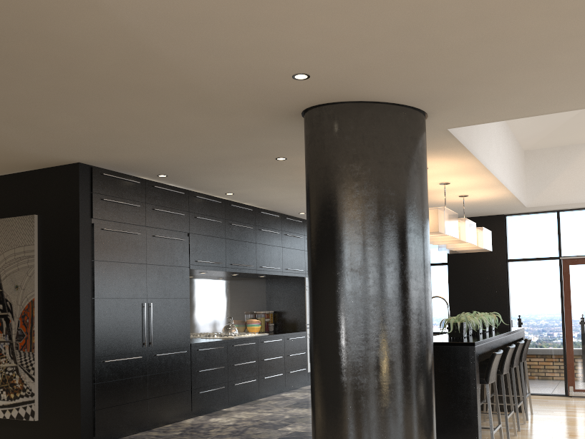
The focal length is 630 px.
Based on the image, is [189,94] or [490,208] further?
[490,208]

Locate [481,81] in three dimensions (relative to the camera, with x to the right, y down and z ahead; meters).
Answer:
(1.14, -0.83, 3.88)

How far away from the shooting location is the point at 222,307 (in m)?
8.67

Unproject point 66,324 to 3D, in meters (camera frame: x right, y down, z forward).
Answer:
(-2.01, 0.93, 5.58)

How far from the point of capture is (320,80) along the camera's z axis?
381cm

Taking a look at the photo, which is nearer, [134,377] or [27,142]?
[27,142]

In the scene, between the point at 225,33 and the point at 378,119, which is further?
the point at 378,119

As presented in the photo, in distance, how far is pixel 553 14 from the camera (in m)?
3.02

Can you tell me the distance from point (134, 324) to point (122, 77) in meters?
3.04

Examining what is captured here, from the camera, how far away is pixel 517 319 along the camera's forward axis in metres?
9.44

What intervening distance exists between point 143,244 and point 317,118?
2790 mm

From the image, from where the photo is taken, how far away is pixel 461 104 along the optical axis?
4.32 meters

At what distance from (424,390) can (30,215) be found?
154 inches

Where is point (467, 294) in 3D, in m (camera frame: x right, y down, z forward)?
(2.72, 1.17, 9.74)

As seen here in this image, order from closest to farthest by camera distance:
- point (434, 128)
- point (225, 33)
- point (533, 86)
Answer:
point (225, 33) → point (533, 86) → point (434, 128)

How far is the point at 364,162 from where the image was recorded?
13.6 ft

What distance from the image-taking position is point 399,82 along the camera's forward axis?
3.87 metres

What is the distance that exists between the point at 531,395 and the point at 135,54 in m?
8.01

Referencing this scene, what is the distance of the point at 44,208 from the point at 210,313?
10.2 ft

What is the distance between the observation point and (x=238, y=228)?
7.91 metres

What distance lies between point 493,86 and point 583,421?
16.1 feet

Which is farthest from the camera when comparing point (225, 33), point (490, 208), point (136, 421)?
point (490, 208)

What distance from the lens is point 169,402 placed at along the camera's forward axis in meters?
6.42
